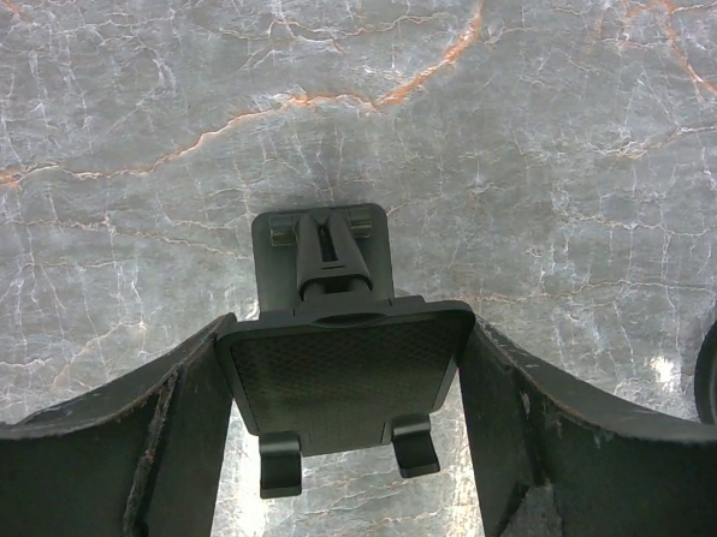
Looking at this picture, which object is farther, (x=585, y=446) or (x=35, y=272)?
(x=35, y=272)

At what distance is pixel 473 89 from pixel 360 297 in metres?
0.166

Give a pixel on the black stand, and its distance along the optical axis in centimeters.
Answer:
(343, 382), 14.4 centimeters

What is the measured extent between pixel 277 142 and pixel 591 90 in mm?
172

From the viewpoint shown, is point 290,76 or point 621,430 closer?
point 621,430

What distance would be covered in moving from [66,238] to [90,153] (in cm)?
4.8

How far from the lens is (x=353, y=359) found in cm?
13.6

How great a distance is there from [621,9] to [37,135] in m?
0.321

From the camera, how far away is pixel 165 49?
24.8 cm

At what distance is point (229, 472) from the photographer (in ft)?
0.841

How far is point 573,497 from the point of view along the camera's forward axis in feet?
0.236

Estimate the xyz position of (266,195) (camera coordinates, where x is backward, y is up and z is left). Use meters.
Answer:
(-0.252, 0.039, 0.049)

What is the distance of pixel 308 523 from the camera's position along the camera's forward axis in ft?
0.847

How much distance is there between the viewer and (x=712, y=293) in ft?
0.847

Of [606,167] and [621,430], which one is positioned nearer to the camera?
[621,430]

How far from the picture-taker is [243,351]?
0.413 feet

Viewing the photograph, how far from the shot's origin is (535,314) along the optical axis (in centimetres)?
25.7

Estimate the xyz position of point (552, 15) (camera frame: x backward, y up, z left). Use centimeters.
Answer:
(-25.2, 13.7, -10.4)
